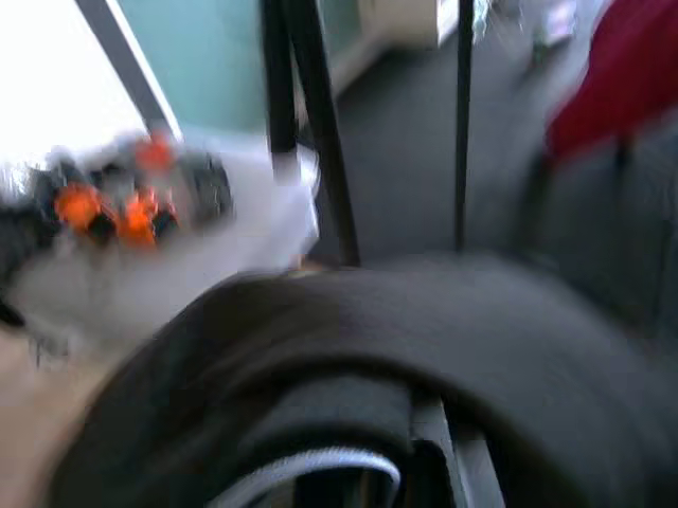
distance from camera to the surface at (578, 348) (centimeters)? Leave out the unit.
11.4
distance from camera to the dark garment seen at (350, 348) (centimeters)? Leave out the unit.
9.1
distance from camera to the surface at (614, 50) (centimeters)? Leave out the unit.
99.3
distance from camera to the surface at (52, 302) (centimeters)? Leave out the unit.
77.1
distance from camera to the surface at (161, 187) (centimeters)? Leave out the unit.
93.7
distance from camera to the surface at (285, 387) (centimeters)? Leave out the unit.
8.7
